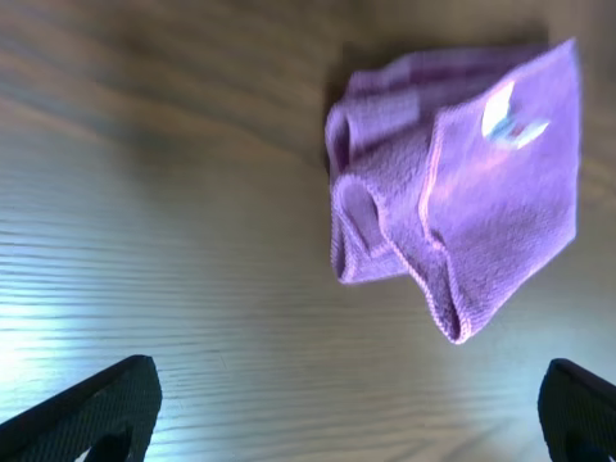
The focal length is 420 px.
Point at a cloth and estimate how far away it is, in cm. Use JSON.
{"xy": [454, 173], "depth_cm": 21.2}
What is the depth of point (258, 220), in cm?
20.5
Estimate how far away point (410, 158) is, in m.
0.19
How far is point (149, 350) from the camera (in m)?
0.20
